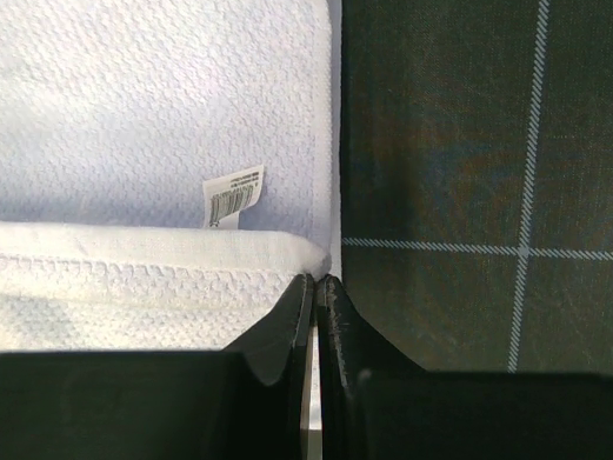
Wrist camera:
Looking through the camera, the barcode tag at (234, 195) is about 184 mm away.
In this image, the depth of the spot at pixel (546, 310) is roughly 166 mm.
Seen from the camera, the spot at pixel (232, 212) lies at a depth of 186 mm.
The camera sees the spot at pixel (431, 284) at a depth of 178 mm.
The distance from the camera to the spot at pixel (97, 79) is 193 mm.
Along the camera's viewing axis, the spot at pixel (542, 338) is 168 mm out.
